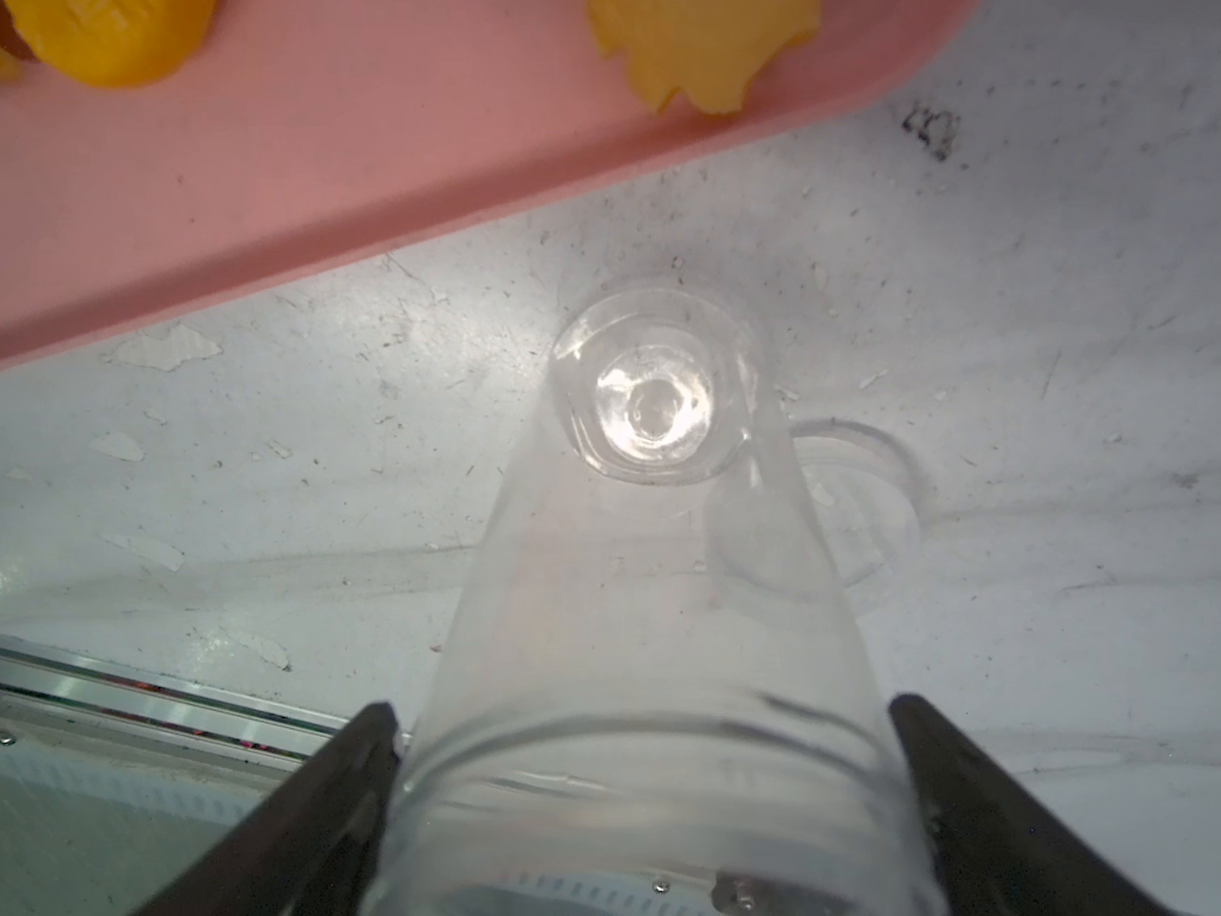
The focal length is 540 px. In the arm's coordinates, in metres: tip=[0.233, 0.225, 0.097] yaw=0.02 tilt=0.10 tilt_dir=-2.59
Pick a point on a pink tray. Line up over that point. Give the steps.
Pink tray: at (396, 98)
Going straight down, the gripper lands at: (664, 464)
Gap right in the picture ≈ -0.063 m
Gap up in the picture ≈ 0.089 m
Picture right, in the arm's axes = (cos(yaw), sin(yaw)) = (cos(0.02), sin(0.02)) = (1.000, 0.020)
Picture up, in the arm's axes = (-sin(yaw), cos(yaw)) = (-0.020, 1.000)
Move = gap right * picture right + gap up * picture up = -0.063 * (1.000, 0.020) + 0.089 * (-0.020, 1.000) = (-0.065, 0.088) m
Goal = tip + move = (0.233, 0.225) + (-0.065, 0.088) = (0.168, 0.313) m
Length of the move = sqrt((-0.065)^2 + 0.088^2) = 0.109 m
Lined up before the move (within 0.02 m)? 0.109 >= 0.02, so no
